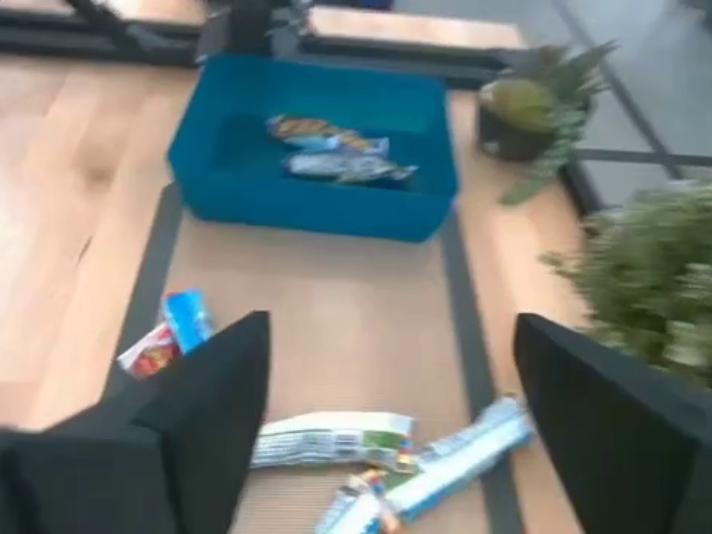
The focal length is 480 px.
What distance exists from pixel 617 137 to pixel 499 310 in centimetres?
214.1

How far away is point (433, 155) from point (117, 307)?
1.121ft

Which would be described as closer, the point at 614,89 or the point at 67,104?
the point at 67,104

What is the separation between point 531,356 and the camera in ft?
0.33

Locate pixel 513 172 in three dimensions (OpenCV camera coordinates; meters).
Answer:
(0.181, -0.108, 0.549)

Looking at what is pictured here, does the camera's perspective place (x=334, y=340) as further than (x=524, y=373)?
Yes

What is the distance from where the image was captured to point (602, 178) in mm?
1995

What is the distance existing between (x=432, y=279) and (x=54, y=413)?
1.035ft

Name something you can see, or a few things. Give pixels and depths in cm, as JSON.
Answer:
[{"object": "bigger plant", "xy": [706, 297], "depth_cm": 23.3}, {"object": "bars", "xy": [328, 441], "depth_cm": 31.4}]

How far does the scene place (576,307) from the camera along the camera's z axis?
444 millimetres

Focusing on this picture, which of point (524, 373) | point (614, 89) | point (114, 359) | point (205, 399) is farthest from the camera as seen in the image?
point (614, 89)

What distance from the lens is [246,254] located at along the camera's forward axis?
0.43 metres

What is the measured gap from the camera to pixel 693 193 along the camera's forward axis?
0.854 ft

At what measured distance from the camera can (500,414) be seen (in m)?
0.34

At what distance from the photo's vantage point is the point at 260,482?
0.32m

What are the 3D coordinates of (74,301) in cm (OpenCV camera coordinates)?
(-22.8, 2.8, 38.1)

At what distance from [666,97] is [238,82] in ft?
8.94

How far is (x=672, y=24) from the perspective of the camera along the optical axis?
121.91 inches
